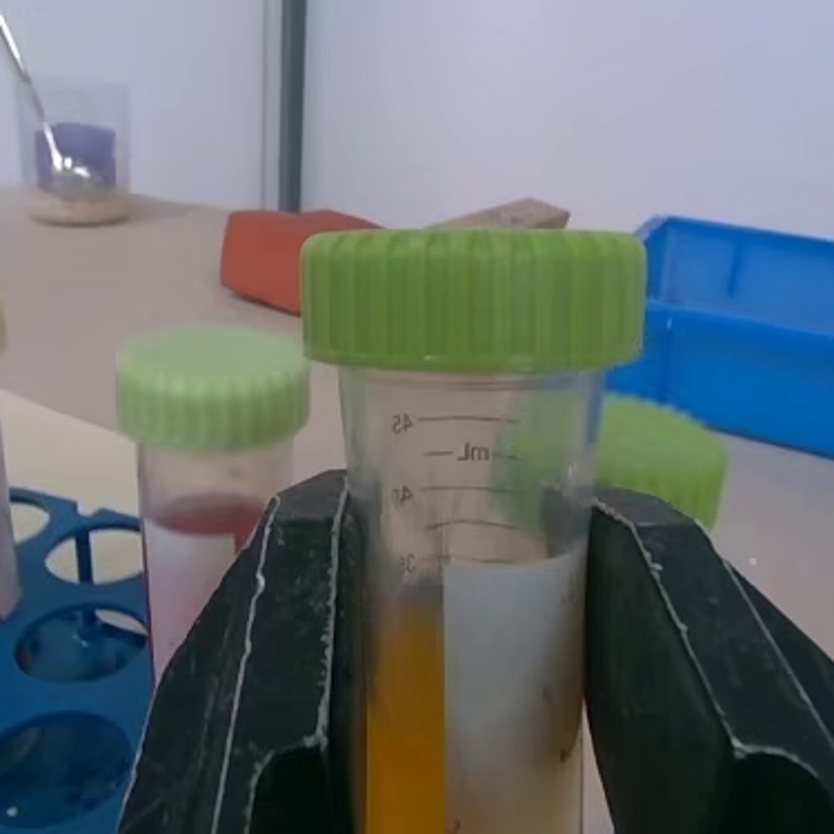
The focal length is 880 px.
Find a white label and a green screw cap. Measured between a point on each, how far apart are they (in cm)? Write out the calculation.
White label: pixel (185, 563), depth ≈ 15.9 cm
Green screw cap: pixel (201, 385), depth ≈ 14.6 cm
Offset in the image plane ≈ 3.2 cm
Depth offset = 15.9 - 14.6 = 1.3 cm
Total distance = sqrt(offset in the image plane^2 + depth offset^2) = sqrt(3.2^2 + 1.3^2) = 3.5 cm
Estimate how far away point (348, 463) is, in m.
0.086
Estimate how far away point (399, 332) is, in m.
0.074
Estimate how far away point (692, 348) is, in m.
0.407
